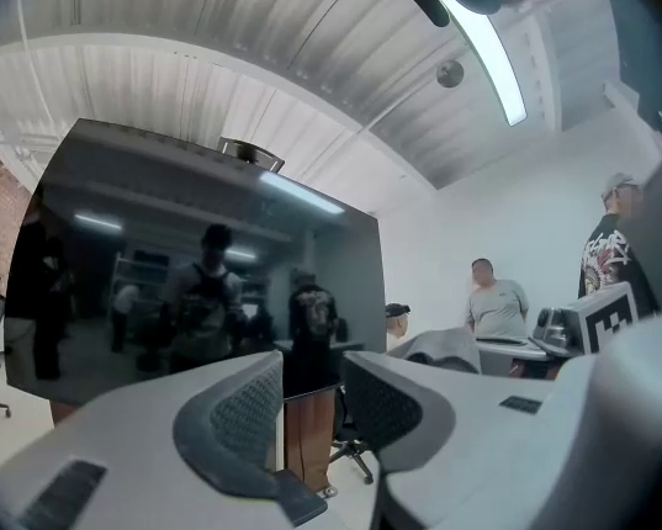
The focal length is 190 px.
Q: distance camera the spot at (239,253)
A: Depth: 49.6 cm.
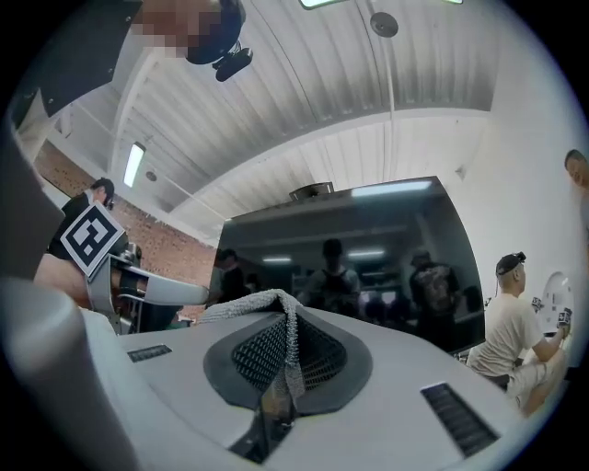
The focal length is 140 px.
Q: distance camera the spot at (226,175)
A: Depth: 194.0 cm.
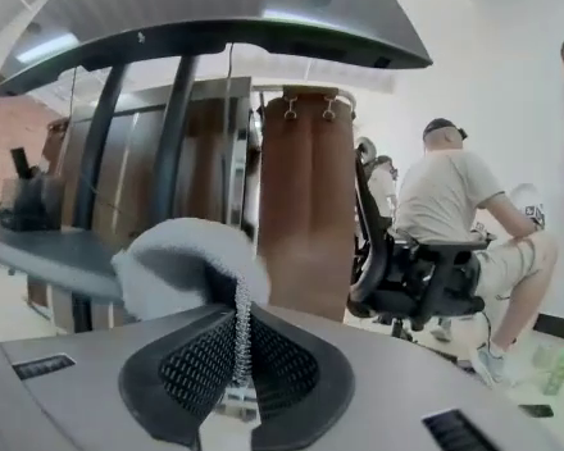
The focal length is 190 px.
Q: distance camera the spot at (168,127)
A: Depth: 32.6 cm.
